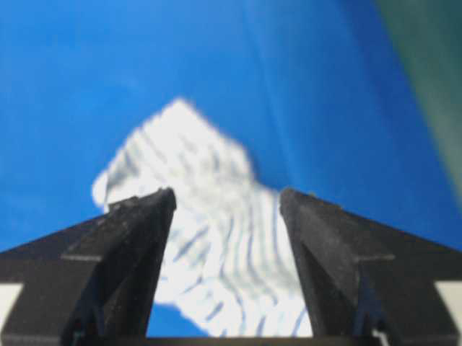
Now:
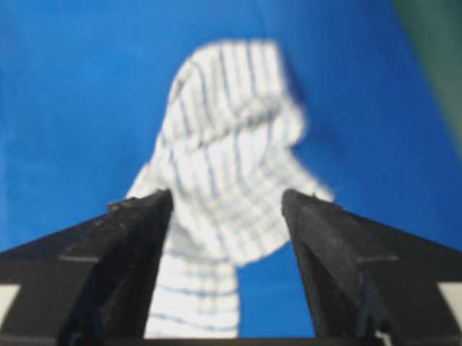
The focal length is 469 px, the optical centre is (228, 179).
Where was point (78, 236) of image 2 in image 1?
on the gripper
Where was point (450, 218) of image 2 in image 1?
hidden
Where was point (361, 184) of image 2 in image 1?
hidden
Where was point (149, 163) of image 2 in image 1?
hidden
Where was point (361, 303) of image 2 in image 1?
on the gripper
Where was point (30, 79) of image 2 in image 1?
[19, 111]
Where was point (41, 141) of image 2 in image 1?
[30, 176]
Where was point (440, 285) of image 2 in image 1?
on the gripper
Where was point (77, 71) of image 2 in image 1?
[67, 101]
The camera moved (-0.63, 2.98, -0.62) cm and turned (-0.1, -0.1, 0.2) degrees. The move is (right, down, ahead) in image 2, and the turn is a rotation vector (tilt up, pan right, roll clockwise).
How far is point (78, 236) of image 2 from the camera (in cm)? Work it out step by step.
Match in image 1: it moves with the camera, so can't triangulate
Depth by eye ~ 10.2 cm
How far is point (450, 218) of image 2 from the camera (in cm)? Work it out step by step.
Match in image 1: hidden, so can't triangulate
Depth by eye ~ 40.4 cm
